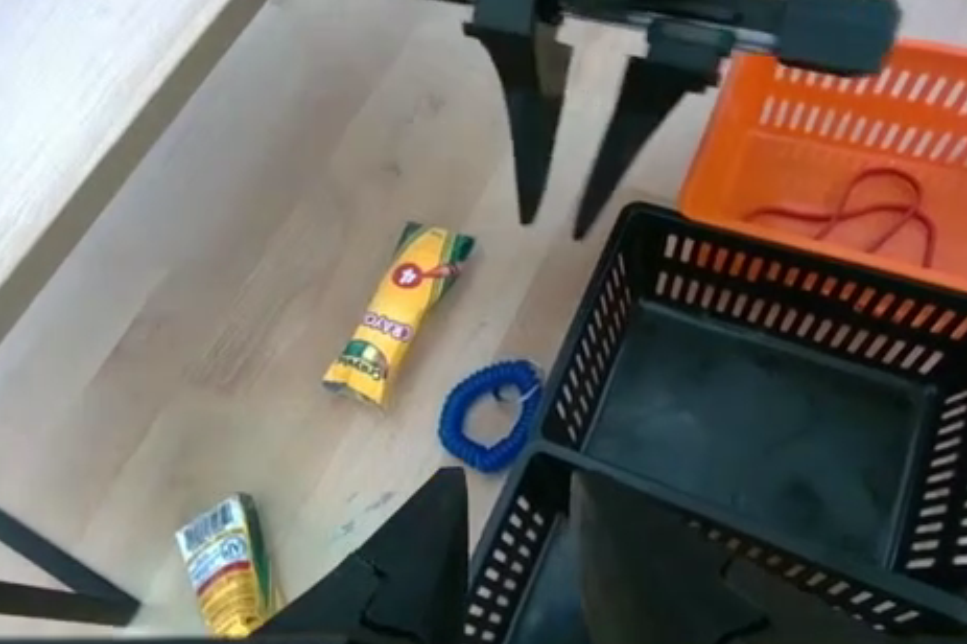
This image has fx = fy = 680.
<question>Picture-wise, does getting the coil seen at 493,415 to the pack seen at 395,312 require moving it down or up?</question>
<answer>Up</answer>
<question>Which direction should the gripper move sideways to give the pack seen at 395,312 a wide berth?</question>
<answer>Right</answer>
